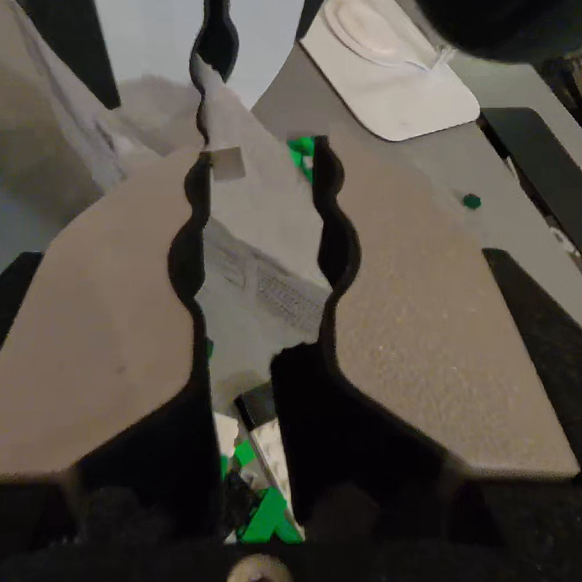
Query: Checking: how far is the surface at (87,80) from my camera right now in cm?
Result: 12.9 cm
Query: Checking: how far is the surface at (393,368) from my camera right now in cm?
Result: 7.8 cm
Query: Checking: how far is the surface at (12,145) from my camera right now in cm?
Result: 28.0 cm
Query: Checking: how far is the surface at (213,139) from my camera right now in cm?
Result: 16.2 cm
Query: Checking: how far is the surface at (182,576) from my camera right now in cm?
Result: 5.6 cm
